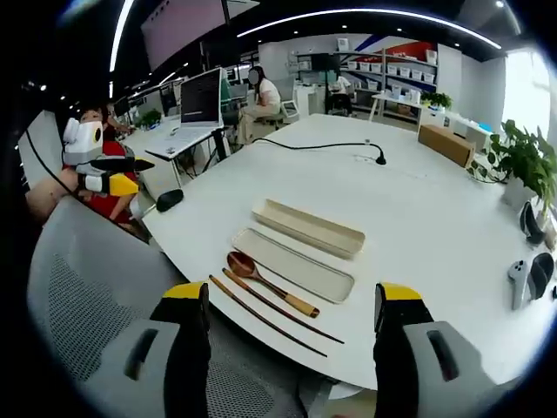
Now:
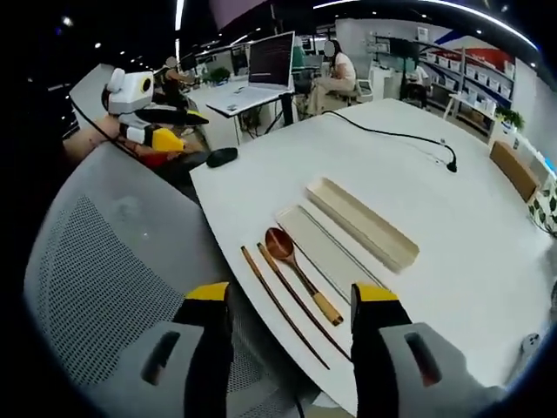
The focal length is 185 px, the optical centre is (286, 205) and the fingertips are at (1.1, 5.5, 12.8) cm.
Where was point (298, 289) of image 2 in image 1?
[269, 297]
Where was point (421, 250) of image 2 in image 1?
[367, 235]
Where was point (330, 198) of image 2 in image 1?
[276, 216]
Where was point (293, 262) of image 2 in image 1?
[258, 276]
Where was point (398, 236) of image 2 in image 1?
[343, 230]
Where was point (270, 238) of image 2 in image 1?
[232, 261]
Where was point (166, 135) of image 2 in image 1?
[122, 179]
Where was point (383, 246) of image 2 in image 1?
[332, 241]
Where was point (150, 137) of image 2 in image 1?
[108, 183]
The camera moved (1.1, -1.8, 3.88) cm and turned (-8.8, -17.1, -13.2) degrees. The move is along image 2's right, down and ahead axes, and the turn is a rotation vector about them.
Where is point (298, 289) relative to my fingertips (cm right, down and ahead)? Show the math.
Match in image 1: (269, 297)
Lens distortion: too large to triangulate
Depth by eye ≈ 24.7 cm
Right of the camera ≈ 1.6 cm
Down from the camera ≈ 12.2 cm
From the fingertips = (right, down, depth) − fingertips = (1.6, 12.2, 24.7) − (1.1, 5.5, 12.8) = (0.5, 6.7, 11.9) cm
Between the fingers? no
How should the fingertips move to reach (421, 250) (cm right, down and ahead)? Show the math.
Match in image 1: (367, 235)
Lens distortion: too large to triangulate
Depth by eye ≈ 25.2 cm
Right of the camera ≈ 23.6 cm
Down from the camera ≈ 7.9 cm
From the fingertips = (right, down, depth) − fingertips = (23.6, 7.9, 25.2) − (1.1, 5.5, 12.8) = (22.5, 2.4, 12.4) cm
Between the fingers? no
